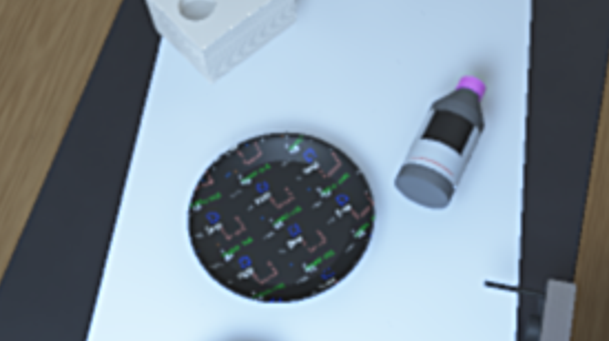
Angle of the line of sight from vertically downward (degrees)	27
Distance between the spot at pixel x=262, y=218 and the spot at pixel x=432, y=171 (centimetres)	17.9
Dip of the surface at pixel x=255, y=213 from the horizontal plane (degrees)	0
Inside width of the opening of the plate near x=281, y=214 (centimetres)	17.8
